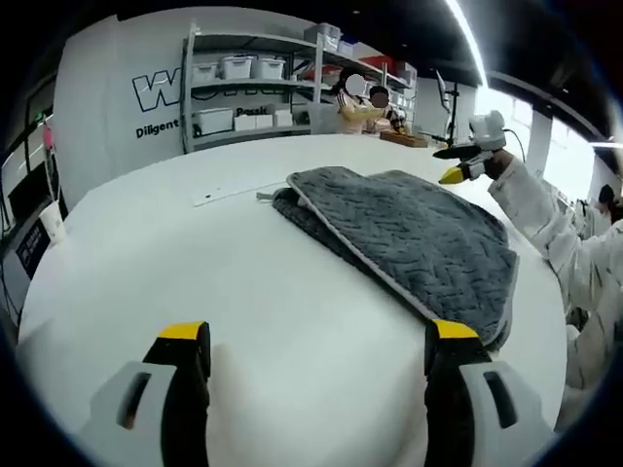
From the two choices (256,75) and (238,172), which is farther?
(256,75)

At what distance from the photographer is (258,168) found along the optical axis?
47.0 cm

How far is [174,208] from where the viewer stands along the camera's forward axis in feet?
0.945

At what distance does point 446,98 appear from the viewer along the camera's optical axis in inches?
52.49

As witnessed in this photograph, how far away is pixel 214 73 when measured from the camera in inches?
55.06

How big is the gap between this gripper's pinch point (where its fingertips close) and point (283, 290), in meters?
0.050

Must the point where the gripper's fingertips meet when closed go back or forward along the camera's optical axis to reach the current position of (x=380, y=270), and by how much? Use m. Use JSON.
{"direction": "forward", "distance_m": 0.050}

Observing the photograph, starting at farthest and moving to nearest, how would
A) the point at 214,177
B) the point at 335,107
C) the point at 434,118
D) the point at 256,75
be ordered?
the point at 434,118 > the point at 256,75 > the point at 335,107 > the point at 214,177

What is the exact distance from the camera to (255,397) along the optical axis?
3.55 inches

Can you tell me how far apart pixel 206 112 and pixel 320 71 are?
140.8 cm

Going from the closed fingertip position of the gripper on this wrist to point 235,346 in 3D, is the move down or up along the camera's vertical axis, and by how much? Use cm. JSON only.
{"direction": "down", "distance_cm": 2.9}

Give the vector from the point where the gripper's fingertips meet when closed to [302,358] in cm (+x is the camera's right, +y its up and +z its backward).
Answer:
(-0.6, -3.2, 0.7)

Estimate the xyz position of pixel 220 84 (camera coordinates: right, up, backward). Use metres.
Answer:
(-0.893, 1.402, -1.404)

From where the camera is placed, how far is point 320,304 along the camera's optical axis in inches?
6.20

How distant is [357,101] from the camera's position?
1.396 metres

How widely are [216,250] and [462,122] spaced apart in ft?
20.235

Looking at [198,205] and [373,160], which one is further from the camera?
[373,160]

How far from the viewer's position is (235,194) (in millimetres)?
336

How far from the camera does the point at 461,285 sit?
154 millimetres

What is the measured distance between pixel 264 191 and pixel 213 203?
0.301 feet

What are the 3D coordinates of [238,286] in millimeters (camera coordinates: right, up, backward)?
(-68, -47, -168)

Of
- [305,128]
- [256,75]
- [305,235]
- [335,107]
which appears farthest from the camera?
[305,128]

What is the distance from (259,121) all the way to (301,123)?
740 millimetres

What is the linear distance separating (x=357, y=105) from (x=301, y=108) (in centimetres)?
151.1

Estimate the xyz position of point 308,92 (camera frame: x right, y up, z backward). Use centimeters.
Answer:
(-11.3, 214.1, -261.5)

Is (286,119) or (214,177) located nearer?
(214,177)

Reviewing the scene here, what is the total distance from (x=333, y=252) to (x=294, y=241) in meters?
0.045
